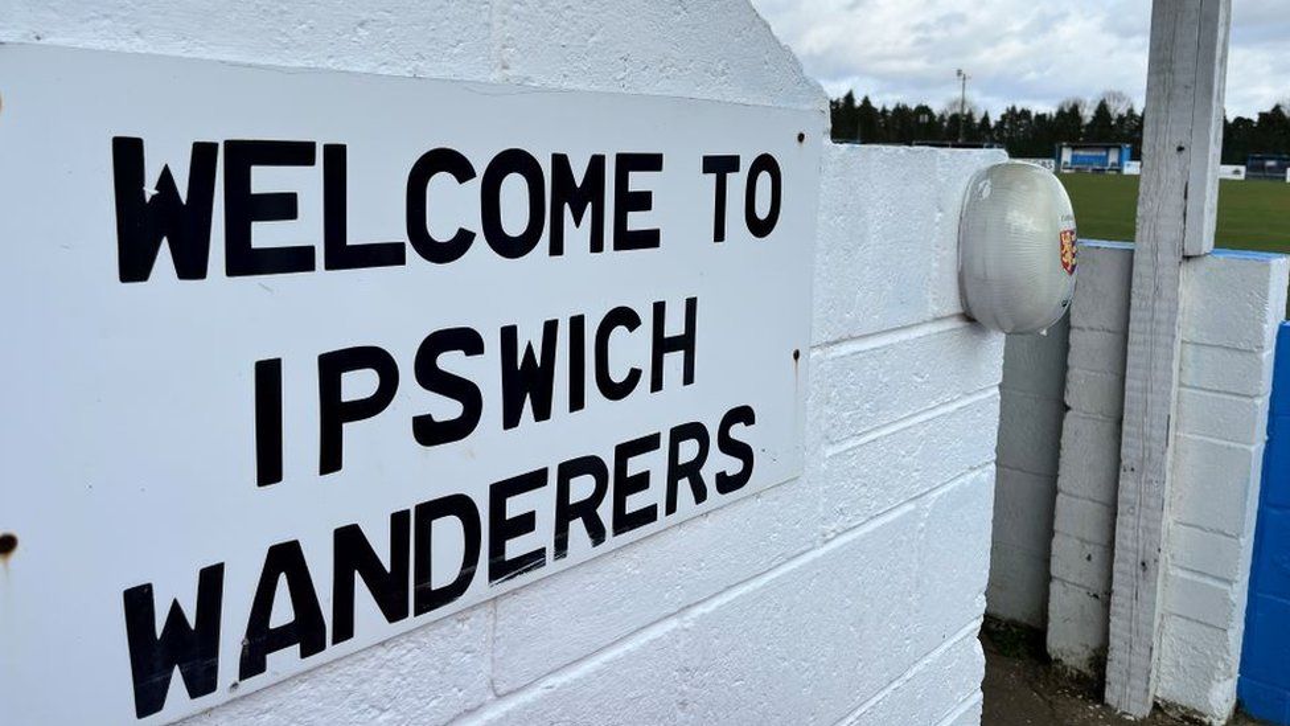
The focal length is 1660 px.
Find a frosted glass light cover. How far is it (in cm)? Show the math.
Position in the image: (1017, 249)
Edges: (1014, 161), (1018, 332)
Size in the image = √((1018 − 1014)² + (332 − 161)²) = 171 px
True size ≈ 24.0 cm
Distance from the camera = focal length × true size ÷ size in the image = 1660 × 24.0 ÷ 171 = 233.0 cm
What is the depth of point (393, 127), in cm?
151.9
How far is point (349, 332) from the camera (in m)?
1.51
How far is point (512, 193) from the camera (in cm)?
161.4
